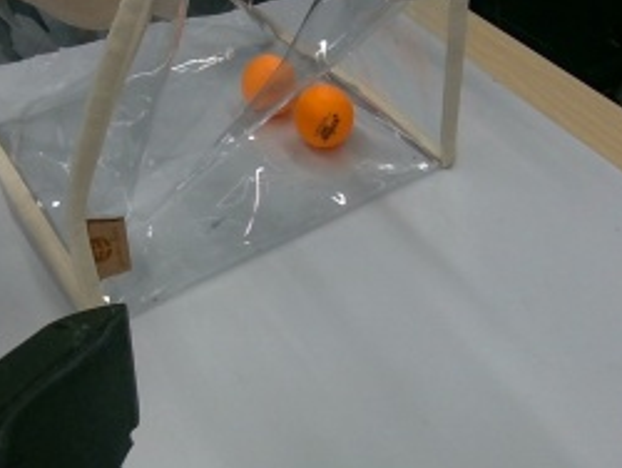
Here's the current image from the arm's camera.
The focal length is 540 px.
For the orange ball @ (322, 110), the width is 40 millimeters.
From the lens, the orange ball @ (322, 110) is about 351 millimeters away.
